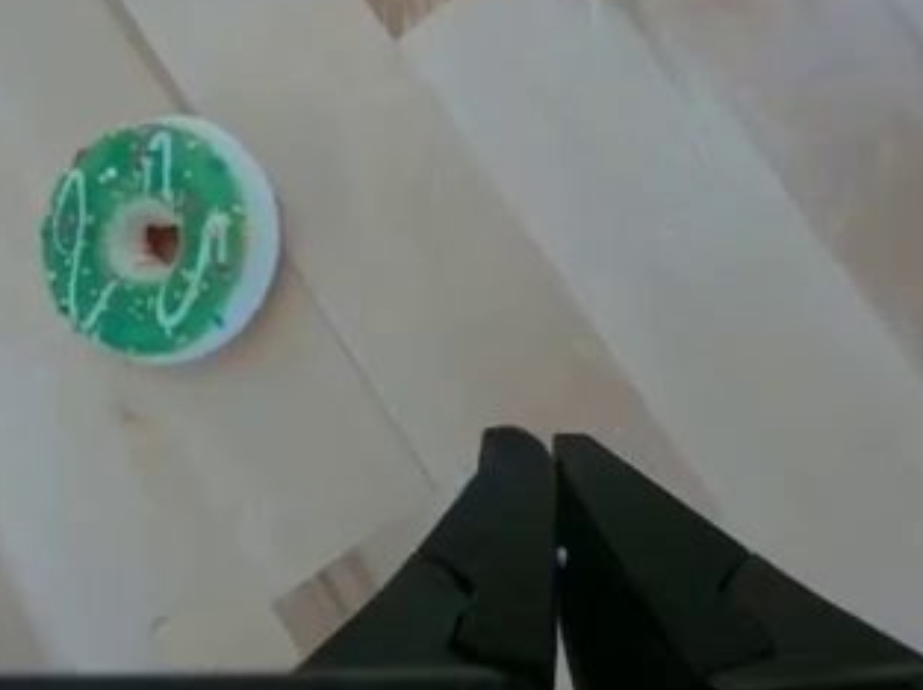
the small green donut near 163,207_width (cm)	4.7
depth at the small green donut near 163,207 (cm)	19.0
